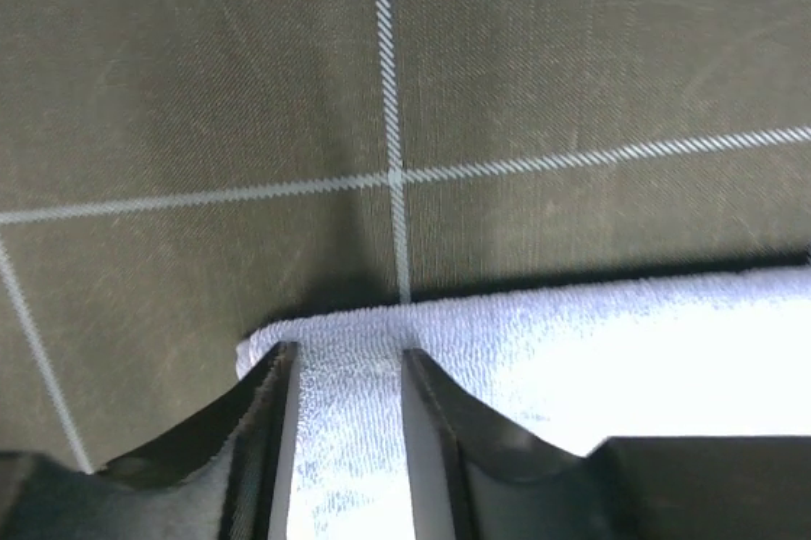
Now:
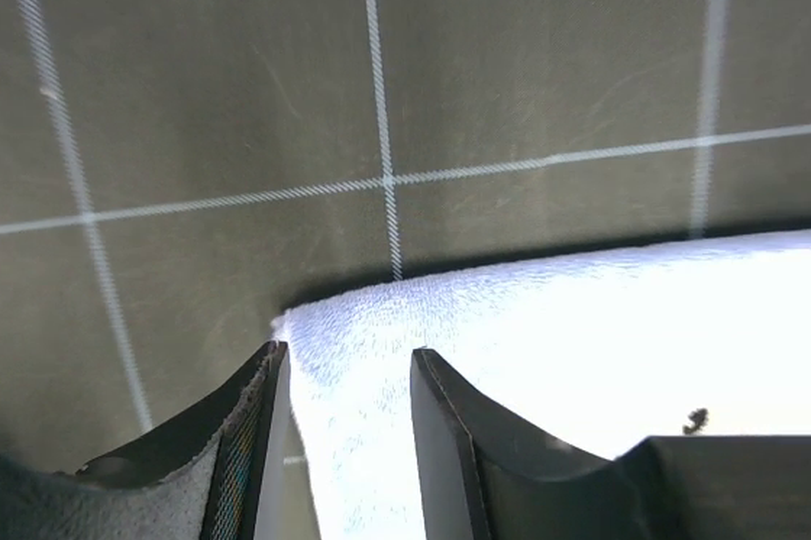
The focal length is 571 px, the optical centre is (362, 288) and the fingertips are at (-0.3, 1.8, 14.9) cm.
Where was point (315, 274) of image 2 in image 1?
[296, 298]
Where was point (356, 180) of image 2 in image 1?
[352, 175]
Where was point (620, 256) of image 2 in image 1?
[706, 286]
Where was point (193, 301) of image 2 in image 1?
[135, 329]
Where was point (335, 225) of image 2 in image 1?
[322, 235]
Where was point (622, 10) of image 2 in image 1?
out of view
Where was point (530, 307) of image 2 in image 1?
[580, 351]
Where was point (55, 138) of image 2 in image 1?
out of view
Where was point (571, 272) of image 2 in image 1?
[636, 305]
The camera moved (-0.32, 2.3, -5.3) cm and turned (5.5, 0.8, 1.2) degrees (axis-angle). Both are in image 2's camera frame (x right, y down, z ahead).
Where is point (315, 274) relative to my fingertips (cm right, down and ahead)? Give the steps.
Same point in image 1: (296, 298)
Lens distortion: small
Corrected for the turn = (296, 298) rotated by (-5.5, -0.8, -1.2) degrees = (288, 355)
Disparity in y = 355 - 274 = 81 px
Pixels from centre = 355 - 288 = 67 px
Depth = (focal length * move down - pixels from centre * move ahead) / disparity = (571 * 2.3 - 67 * (-5.3)) / 81 = (1313.3 - (-355.1)) / 81 = 1668.4 / 81 = 20.6 cm
Right of the camera = (x - centre x) * depth / focal length = (315 - 362) * 20.6 / 571 = -1.7 cm
Down from the camera = (y - centre y) * depth / focal length = (274 - 288) * 20.6 / 571 = -0.5 cm
Offset = (right, down, depth) - fingertips = (-1.7, -0.5, 20.6) - (-0.3, 1.8, 14.9) = (-1.4, -2.3, 5.7) cm
Between the fingers? no
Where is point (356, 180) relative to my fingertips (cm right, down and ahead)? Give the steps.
Same point in image 1: (352, 175)
Lens distortion: small
Corrected for the turn = (352, 175) rotated by (-5.5, -0.8, -1.2) degrees = (342, 231)
Disparity in y = 231 - 180 = 51 px
Pixels from centre = 231 - 288 = -57 px
Depth = (focal length * move down - pixels from centre * move ahead) / disparity = (571 * 2.3 - (-57) * (-5.3)) / 51 = (1313.3 - 302.1) / 51 = 1011.2 / 51 = 19.8 cm
Right of the camera = (x - centre x) * depth / focal length = (356 - 362) * 19.8 / 571 = -0.2 cm
Down from the camera = (y - centre y) * depth / focal length = (180 - 288) * 19.8 / 571 = -3.7 cm
Offset = (right, down, depth) - fingertips = (-0.2, -3.7, 19.8) - (-0.3, 1.8, 14.9) = (0.1, -5.5, 4.9) cm
Between the fingers? no
